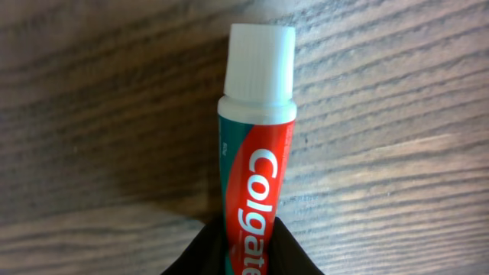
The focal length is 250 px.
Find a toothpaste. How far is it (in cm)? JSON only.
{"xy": [257, 108], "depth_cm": 6.4}
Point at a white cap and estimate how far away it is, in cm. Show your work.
Location: (262, 43)
Opposite edges: (258, 101), (262, 25)
Size in the image = sqrt((262 - 258)^2 + (101 - 25)^2) = 76 px
Physical size ≈ 1.9 cm
Depth = focal length * physical size / size in the image = 250 * 1.9 / 76 = 6.2 cm
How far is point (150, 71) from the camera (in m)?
0.076
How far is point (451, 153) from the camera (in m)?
0.096
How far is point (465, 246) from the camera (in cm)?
11.6
